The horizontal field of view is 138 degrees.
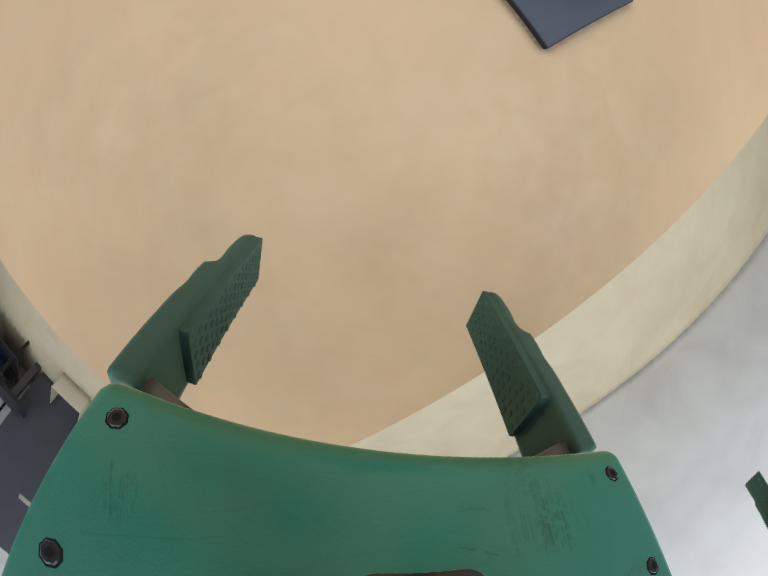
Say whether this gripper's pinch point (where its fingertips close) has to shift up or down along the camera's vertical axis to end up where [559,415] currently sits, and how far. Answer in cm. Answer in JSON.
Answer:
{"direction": "down", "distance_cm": 4.0}

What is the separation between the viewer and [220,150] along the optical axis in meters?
0.18

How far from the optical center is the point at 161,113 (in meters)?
0.16

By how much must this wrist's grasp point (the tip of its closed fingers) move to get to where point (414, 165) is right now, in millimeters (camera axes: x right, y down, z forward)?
(25, -76, 43)

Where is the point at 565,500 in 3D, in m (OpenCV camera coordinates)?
(0.033, 0.039, 0.042)

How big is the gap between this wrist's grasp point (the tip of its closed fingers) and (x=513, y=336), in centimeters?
6.7

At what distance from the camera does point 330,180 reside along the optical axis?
192 mm

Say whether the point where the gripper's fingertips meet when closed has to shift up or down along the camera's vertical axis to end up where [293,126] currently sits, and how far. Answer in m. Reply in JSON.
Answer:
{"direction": "up", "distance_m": 0.098}

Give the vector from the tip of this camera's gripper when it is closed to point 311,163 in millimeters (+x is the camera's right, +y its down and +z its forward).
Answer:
(-40, -77, 40)

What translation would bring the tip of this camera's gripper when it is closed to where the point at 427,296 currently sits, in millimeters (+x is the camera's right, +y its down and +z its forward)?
(38, 8, 88)

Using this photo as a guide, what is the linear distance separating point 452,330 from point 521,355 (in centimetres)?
14.3

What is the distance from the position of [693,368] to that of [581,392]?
73.7 centimetres

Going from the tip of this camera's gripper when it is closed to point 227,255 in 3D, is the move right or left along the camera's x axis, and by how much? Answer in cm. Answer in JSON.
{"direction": "left", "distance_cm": 5.4}

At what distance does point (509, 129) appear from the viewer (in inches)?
7.00

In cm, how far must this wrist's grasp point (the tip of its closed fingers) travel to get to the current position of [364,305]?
9.1

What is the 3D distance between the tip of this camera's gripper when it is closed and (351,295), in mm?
88

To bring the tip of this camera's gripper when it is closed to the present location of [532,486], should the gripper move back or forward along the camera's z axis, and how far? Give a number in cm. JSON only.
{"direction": "back", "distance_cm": 10.1}

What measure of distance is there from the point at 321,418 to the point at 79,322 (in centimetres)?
29.7

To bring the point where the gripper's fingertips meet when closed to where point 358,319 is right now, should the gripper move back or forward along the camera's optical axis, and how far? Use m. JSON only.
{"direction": "forward", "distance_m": 0.096}

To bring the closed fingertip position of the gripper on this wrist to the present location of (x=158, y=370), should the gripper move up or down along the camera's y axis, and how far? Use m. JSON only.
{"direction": "down", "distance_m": 0.021}
